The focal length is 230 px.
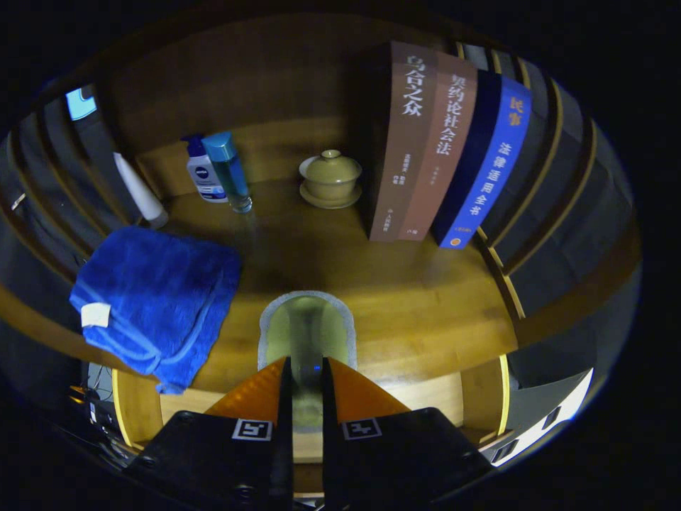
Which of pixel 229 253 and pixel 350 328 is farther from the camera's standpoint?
pixel 229 253

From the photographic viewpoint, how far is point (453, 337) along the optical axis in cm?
21.4

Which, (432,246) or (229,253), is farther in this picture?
(432,246)

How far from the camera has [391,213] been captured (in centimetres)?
24.7

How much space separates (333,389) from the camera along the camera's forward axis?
0.09m

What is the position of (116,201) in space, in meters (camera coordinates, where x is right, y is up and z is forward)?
(-0.326, 0.100, 0.215)

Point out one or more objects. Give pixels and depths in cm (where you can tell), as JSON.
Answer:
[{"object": "sponge", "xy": [307, 328]}, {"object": "lidded cup", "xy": [331, 178], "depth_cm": 27.4}, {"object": "countertop", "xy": [417, 297], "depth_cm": 24.4}, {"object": "drawer", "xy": [417, 398]}, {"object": "books", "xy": [445, 149], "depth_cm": 17.4}, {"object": "blue towel", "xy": [153, 297], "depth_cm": 15.8}]

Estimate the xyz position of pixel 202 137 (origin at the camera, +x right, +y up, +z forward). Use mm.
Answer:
(-175, 186, 231)

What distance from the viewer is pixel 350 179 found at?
0.908 feet

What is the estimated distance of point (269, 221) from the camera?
12.04 inches

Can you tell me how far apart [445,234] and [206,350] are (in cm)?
30.6

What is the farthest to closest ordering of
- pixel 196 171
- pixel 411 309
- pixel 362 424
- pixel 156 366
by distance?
pixel 196 171
pixel 411 309
pixel 156 366
pixel 362 424

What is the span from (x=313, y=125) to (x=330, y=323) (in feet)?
0.98

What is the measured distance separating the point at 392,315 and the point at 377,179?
16.1 centimetres

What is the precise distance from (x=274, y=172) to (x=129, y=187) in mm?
235

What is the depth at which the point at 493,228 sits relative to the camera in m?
0.26

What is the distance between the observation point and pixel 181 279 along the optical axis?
17.6 centimetres

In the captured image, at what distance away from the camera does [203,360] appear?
17.4cm
